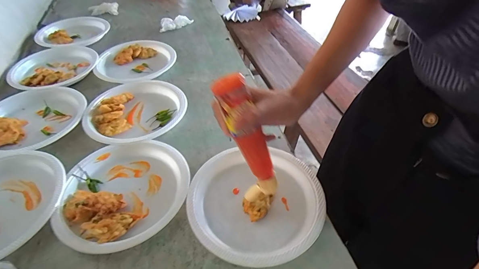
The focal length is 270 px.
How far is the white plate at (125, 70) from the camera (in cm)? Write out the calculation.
Edges: (92, 69), (177, 57)
True span ≈ 23.8 cm
Span in the image = √((177 - 92)² + (69 - 57)²) = 86 px
Distance = focal length · true span / span in the image = 270 · 23.8 / 86 = 74.7 cm
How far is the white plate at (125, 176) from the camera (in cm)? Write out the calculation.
Edges: (62, 196), (186, 196)
True span ≈ 20.4 cm
Span in the image = 186 - 62 = 124 px
Distance = focal length · true span / span in the image = 270 · 20.4 / 124 = 44.4 cm
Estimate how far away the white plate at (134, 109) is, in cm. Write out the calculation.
Edges: (81, 122), (187, 104)
True span ≈ 23.8 cm
Span in the image = √((187 - 81)² + (122 - 104)²) = 108 px
Distance = focal length · true span / span in the image = 270 · 23.8 / 108 = 59.5 cm
